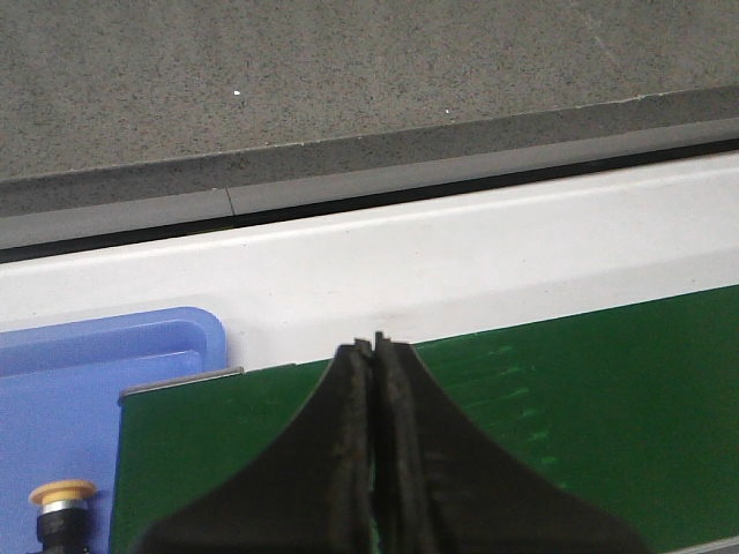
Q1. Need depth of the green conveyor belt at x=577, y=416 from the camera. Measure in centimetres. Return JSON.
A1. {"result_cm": 34.4}

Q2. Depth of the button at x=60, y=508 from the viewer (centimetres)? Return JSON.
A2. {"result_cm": 35.1}

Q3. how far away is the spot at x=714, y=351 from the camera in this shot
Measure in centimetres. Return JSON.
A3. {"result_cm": 36.7}

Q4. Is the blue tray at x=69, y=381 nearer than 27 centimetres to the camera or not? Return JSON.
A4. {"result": false}

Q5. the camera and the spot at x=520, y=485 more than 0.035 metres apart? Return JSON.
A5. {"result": true}

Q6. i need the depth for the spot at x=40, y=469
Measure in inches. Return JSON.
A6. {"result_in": 15.5}

